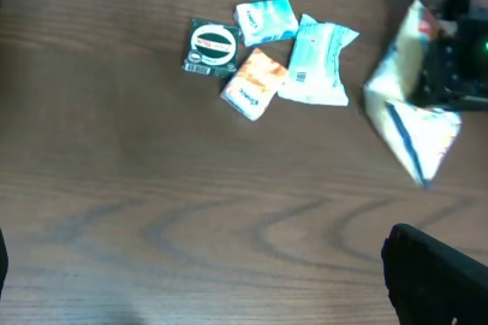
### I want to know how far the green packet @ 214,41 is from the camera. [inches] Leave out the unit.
19.0

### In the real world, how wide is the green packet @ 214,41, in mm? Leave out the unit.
57

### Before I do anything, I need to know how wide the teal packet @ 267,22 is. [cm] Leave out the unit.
7.6

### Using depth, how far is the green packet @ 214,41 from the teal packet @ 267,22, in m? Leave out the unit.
0.074

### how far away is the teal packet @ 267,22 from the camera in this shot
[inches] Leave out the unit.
19.5

